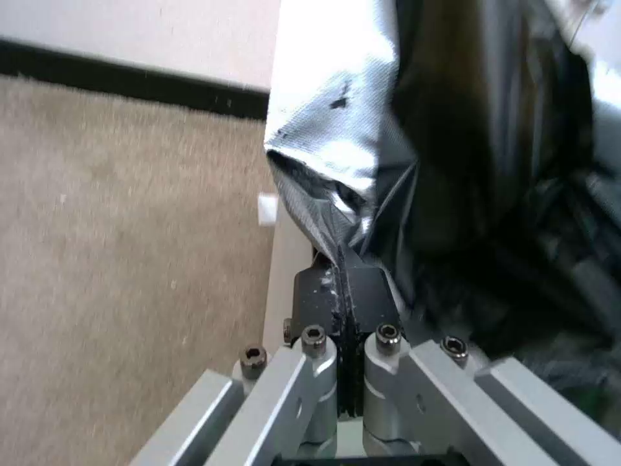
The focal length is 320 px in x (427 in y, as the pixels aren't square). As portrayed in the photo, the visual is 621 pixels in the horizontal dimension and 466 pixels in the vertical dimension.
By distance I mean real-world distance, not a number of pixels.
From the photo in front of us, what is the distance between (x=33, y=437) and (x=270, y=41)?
0.515 m

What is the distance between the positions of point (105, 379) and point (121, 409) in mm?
34

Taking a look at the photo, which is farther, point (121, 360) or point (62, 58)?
point (62, 58)

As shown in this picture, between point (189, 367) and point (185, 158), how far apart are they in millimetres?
281

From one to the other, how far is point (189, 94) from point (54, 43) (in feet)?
0.681

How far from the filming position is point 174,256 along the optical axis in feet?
1.462

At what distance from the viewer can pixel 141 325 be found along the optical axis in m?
0.389

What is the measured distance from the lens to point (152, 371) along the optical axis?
0.367m

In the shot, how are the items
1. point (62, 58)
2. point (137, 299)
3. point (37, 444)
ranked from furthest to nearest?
1. point (62, 58)
2. point (137, 299)
3. point (37, 444)

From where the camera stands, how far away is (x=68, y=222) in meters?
0.430

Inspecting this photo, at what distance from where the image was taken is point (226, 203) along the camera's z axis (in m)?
0.516

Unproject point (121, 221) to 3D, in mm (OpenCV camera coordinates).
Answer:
(-273, -17, 452)

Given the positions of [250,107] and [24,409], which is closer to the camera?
[24,409]

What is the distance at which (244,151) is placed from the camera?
58.9cm

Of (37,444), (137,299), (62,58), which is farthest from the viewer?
(62,58)

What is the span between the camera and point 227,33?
1.755 feet

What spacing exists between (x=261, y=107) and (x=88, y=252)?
1.160ft

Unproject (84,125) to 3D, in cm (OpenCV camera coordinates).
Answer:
(-37.8, -13.9, 52.1)

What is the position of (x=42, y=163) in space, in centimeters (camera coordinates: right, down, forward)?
(-40.0, -8.2, 46.5)

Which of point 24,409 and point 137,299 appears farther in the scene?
point 137,299

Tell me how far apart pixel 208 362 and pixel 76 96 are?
0.443m

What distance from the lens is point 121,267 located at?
1.375ft

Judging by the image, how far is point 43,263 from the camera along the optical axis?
396mm
